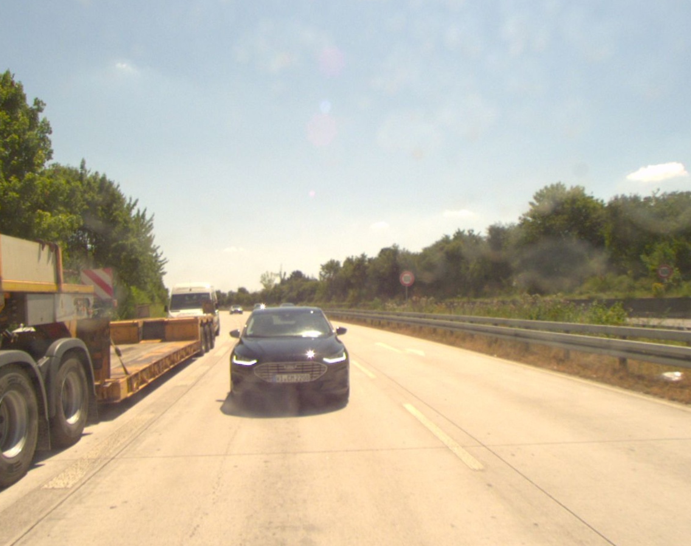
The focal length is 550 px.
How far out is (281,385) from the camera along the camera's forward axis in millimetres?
8017

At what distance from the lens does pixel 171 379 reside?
12.1m

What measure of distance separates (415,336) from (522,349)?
7970mm

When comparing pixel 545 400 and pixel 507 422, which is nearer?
pixel 507 422

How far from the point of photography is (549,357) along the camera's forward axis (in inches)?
516

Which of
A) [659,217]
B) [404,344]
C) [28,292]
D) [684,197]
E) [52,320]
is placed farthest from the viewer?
[659,217]

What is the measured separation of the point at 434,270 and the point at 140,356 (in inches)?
2400

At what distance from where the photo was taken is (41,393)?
17.1ft

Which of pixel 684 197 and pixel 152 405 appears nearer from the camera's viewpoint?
pixel 152 405

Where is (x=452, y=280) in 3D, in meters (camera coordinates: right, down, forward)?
(11.78, 1.03, 65.14)

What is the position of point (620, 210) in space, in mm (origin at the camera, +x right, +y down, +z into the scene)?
(18397, -4094, 39996)

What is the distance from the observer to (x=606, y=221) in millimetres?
44049

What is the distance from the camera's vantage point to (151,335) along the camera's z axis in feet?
52.1

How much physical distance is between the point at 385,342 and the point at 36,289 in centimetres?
1604

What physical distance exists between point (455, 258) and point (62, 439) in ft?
197

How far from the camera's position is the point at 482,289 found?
56.5m

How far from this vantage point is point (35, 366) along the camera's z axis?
543 cm

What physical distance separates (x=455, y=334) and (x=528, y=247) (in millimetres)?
34901

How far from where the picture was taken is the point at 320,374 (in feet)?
26.1

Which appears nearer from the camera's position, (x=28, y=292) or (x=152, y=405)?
(x=28, y=292)

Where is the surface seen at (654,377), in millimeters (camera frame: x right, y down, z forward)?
(5232, 1836, 9942)

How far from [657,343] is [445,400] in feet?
11.8

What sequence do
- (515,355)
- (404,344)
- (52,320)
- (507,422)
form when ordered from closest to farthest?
(52,320) < (507,422) < (515,355) < (404,344)
